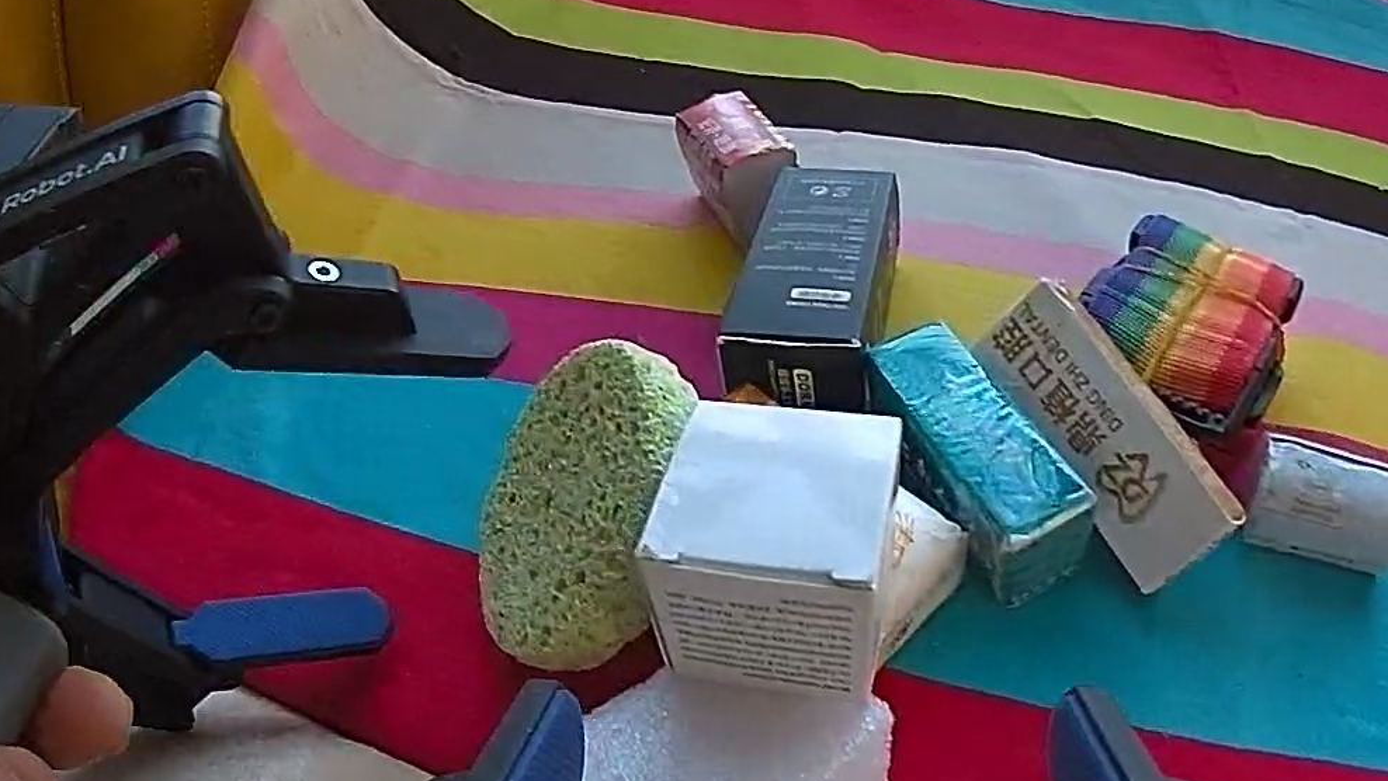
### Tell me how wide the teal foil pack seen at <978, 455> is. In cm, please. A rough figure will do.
3cm

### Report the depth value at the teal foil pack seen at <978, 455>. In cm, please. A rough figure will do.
20cm

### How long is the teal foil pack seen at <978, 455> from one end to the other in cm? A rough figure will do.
7cm

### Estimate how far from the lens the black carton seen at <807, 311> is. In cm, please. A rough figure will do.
22cm

